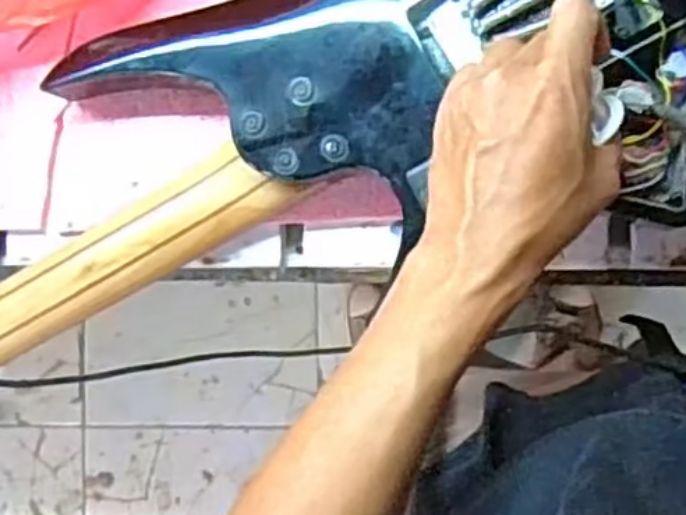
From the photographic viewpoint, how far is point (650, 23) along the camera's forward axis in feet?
1.487

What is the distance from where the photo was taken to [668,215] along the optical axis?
46.1cm

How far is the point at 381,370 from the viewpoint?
1.222ft

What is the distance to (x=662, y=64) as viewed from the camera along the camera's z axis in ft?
1.521

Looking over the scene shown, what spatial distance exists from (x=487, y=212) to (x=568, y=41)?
8.6 cm

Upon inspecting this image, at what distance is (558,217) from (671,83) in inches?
5.64

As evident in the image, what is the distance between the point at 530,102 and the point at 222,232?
0.777 feet

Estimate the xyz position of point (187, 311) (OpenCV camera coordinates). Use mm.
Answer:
(-252, 85, 1392)

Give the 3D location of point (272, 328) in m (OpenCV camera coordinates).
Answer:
(-0.112, 0.112, 1.377)

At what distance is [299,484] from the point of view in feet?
1.199

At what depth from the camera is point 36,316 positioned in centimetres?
54.5

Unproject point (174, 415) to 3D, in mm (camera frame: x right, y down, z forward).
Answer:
(-266, 248, 1374)

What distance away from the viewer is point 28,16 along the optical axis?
1.721ft

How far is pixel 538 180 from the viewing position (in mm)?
377

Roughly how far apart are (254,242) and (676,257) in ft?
0.866

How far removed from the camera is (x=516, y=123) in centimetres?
37.6
